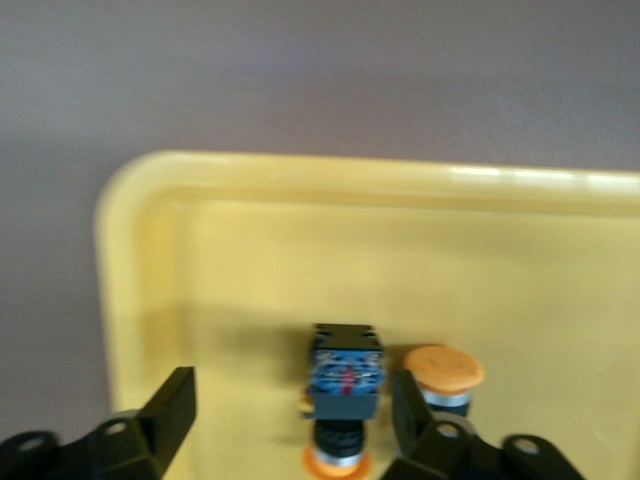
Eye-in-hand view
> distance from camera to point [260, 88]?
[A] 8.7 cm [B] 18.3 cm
[B] 18.3 cm
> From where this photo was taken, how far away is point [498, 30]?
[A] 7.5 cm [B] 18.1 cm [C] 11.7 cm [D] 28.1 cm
[B] 18.1 cm
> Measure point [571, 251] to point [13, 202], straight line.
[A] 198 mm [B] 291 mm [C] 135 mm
[B] 291 mm
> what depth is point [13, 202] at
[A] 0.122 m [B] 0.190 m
[B] 0.190 m
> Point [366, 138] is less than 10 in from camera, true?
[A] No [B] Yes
[B] Yes
